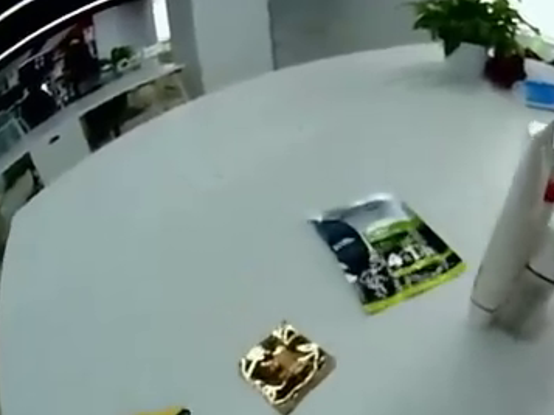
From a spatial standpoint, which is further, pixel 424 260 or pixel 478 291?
pixel 424 260

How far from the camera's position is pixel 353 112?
0.673 meters

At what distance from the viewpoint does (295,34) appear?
306.6 cm

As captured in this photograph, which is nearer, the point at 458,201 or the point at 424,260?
the point at 424,260

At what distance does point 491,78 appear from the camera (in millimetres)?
864

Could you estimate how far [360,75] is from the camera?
944mm

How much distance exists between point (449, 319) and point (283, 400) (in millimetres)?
160

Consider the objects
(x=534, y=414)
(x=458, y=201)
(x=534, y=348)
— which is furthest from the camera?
(x=458, y=201)

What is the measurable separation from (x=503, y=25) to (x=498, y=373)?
1.001 meters

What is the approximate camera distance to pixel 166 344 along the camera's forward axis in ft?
0.968

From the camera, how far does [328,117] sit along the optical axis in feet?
2.185

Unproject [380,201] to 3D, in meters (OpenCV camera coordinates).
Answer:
(0.129, -0.009, 0.399)

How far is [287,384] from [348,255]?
0.488 ft

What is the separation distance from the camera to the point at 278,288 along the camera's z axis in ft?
1.053

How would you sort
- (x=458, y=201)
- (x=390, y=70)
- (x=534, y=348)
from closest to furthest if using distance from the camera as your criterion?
(x=534, y=348)
(x=458, y=201)
(x=390, y=70)

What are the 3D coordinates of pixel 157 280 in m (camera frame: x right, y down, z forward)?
(-0.147, 0.078, 0.372)

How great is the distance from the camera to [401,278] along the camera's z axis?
29.3cm

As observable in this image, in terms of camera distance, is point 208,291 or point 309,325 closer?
point 309,325

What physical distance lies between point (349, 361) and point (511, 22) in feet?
3.455

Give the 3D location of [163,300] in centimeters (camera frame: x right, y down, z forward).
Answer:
(-13.1, 9.5, 34.3)

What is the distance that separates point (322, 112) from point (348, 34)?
2.504 m

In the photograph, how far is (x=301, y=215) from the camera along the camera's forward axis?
407 mm

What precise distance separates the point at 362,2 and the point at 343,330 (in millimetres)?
2960
